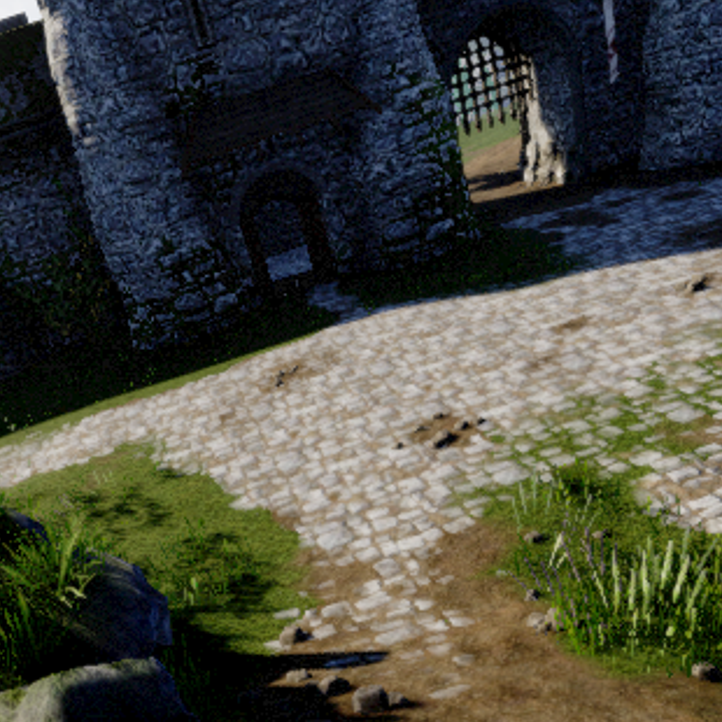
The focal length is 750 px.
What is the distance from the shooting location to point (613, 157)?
31.5 m

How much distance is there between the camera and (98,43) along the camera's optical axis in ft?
69.6

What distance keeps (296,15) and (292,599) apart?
751 inches

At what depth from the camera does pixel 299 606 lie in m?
9.45

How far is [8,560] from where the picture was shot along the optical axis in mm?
5964

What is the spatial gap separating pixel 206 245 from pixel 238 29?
631cm

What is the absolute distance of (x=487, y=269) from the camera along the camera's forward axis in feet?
75.1

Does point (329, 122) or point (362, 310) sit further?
point (329, 122)

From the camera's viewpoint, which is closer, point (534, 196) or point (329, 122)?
point (329, 122)

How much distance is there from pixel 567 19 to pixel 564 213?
25.3 feet

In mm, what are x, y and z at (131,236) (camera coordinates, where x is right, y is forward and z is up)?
(-7067, 22317, 3777)

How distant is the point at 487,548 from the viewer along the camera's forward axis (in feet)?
32.5

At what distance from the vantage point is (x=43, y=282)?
83.7ft

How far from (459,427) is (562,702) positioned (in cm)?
725

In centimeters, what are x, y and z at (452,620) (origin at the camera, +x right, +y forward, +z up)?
(98, 835, -291)

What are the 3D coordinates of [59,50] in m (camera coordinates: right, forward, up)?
(-8.67, 20.95, 8.84)

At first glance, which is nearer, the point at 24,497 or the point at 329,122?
the point at 24,497

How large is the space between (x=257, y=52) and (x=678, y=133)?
1490 cm

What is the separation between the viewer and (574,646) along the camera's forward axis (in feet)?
23.8

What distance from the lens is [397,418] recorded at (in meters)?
14.1

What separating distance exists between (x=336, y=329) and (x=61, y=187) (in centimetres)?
1190

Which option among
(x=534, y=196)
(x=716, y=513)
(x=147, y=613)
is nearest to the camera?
(x=147, y=613)

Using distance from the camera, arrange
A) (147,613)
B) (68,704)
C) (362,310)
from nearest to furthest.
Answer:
(68,704)
(147,613)
(362,310)
